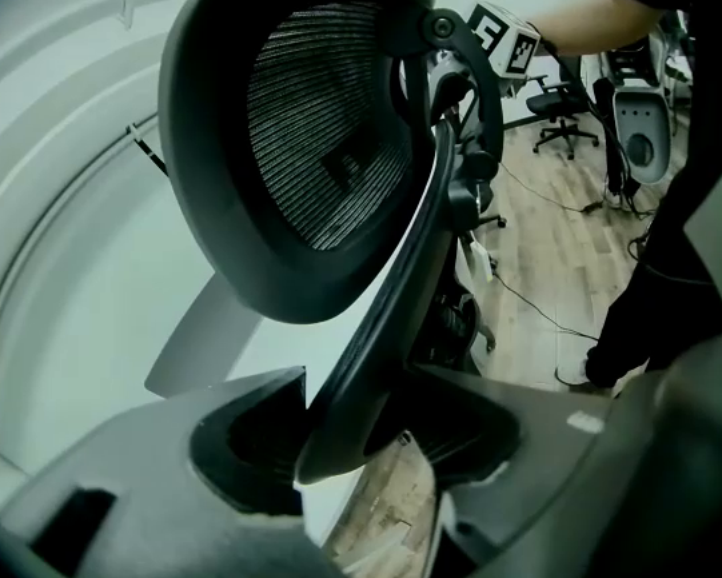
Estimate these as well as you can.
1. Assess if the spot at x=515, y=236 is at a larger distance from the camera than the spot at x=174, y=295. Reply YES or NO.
YES
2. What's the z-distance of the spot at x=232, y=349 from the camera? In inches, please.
24.5
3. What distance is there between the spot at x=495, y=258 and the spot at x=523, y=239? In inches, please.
9.3
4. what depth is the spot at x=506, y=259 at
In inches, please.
42.6
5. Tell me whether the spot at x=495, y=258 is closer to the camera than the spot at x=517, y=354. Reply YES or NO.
NO
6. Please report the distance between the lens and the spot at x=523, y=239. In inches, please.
42.4
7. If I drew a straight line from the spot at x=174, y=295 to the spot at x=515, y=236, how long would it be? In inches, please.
72.9
